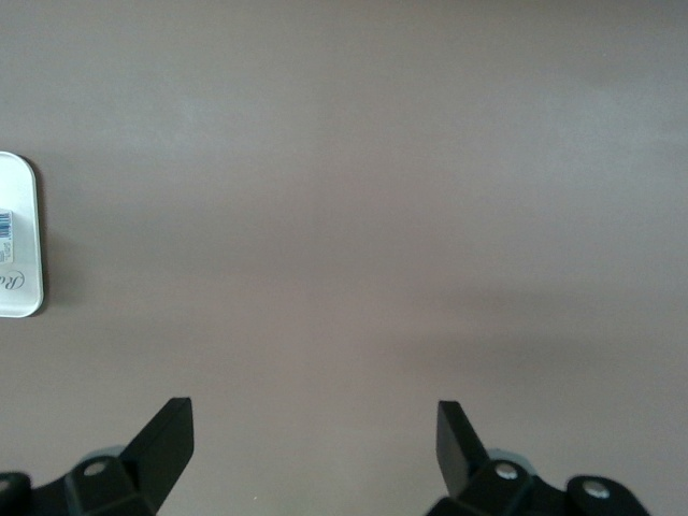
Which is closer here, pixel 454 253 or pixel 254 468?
pixel 454 253

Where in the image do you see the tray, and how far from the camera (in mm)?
[24, 246], 545 mm

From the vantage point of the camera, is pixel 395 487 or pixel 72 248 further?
pixel 395 487

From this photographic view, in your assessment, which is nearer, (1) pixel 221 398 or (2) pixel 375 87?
(2) pixel 375 87

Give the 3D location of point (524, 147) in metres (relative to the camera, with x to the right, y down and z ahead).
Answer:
(0.228, -0.144, 0.532)

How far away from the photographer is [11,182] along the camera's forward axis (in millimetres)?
532

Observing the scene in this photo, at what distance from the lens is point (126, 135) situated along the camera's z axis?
1.735 feet

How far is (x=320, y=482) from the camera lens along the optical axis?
0.61 meters

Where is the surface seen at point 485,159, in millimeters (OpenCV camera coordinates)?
(178, -129, 534)

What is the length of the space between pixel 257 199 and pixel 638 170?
497 mm

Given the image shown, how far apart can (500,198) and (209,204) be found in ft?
1.25

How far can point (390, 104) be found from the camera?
523mm

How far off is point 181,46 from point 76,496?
1.780 ft

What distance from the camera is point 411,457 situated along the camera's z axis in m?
0.60

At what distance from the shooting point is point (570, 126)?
0.53m

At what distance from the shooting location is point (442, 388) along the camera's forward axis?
0.58m

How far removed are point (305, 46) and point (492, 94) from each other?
0.24m

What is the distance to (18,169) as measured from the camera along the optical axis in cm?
52.8
